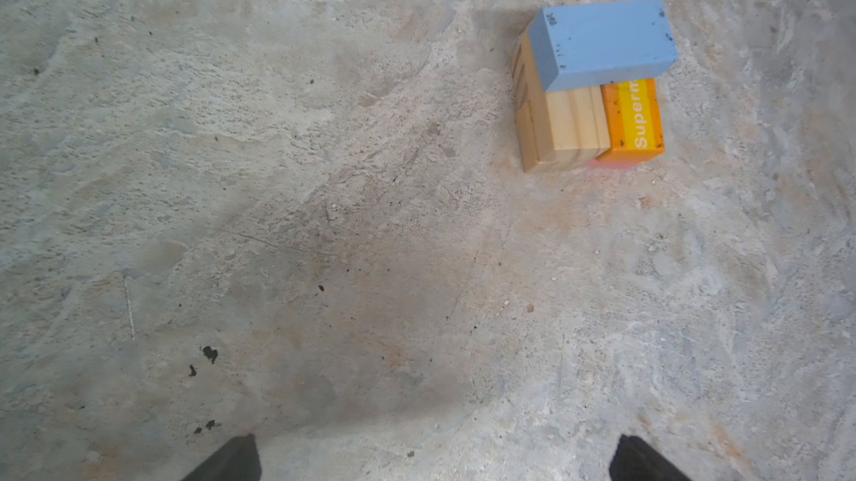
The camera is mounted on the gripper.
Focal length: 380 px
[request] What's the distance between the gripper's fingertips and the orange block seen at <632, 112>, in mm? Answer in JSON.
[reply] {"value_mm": 165}
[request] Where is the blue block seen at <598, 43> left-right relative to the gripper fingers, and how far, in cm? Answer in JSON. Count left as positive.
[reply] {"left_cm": -7.2}
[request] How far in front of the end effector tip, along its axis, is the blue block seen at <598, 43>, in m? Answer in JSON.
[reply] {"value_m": 0.118}
